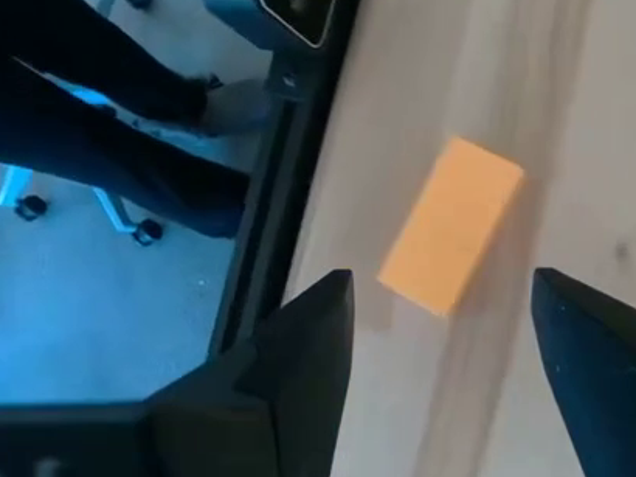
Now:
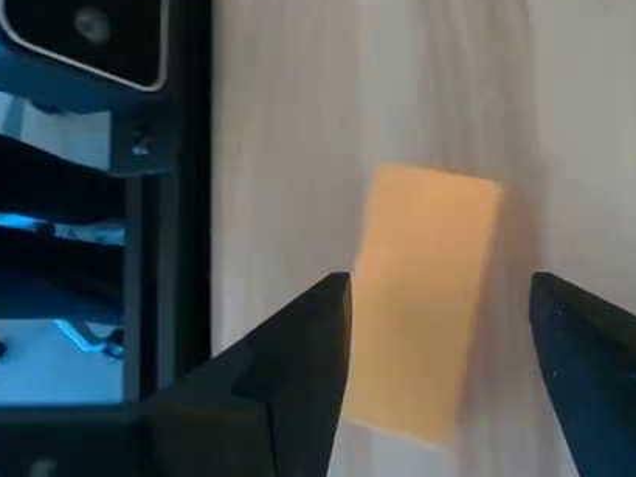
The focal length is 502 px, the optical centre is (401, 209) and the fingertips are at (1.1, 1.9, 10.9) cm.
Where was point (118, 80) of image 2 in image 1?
[301, 37]
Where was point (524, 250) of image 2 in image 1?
[527, 216]
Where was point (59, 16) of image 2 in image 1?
out of view
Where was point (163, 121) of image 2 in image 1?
[307, 65]
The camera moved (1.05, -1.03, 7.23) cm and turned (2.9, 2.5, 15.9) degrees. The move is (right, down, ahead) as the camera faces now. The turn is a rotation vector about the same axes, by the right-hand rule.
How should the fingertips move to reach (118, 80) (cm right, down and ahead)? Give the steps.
In image 1: (301, 37)
Lens distortion: small
With the camera's turn undone = (301, 37) rotated by (-2.9, -2.5, -15.9) degrees = (240, 99)
Parallax in x = 240 - 118 = 122 px
Pixels from centre = 240 - 401 = -161 px
Depth = (focal length * move right - pixels from centre * move ahead) / parallax = (502 * 1.05 - (-161) * 7.23) / 122 = (527.1 - (-1164.03)) / 122 = 1691.13 / 122 = 13.9 cm
Right of the camera = (x - centre x) * depth / focal length = (118 - 401) * 13.9 / 502 = -7.8 cm
Down from the camera = (y - centre y) * depth / focal length = (80 - 209) * 13.9 / 502 = -3.6 cm
From the fingertips = (right, down, depth) - fingertips = (-7.8, -3.6, 13.9) - (1.1, 1.9, 10.9) = (-8.9, -5.5, 3.0) cm
Between the fingers? no
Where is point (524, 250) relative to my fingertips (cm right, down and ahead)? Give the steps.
In image 1: (527, 216)
Lens distortion: small
With the camera's turn undone = (527, 216) rotated by (-2.9, -2.5, -15.9) degrees = (505, 209)
Parallax in y = 209 - 250 = -41 px
Pixels from centre = 209 - 209 = 0 px
Depth = (focal length * move down - pixels from centre * move ahead) / parallax = (502 * (-1.03) - 0 * 7.23) / (-41) = (-517.06 - 0) / (-41) = -517.06 / (-41) = 12.6 cm
Right of the camera = (x - centre x) * depth / focal length = (524 - 401) * 12.6 / 502 = 3.1 cm
Down from the camera = (y - centre y) * depth / focal length = (250 - 209) * 12.6 / 502 = 1.0 cm
From the fingertips = (right, down, depth) - fingertips = (3.1, 1.0, 12.6) - (1.1, 1.9, 10.9) = (2.0, -0.9, 1.7) cm
Between the fingers? no
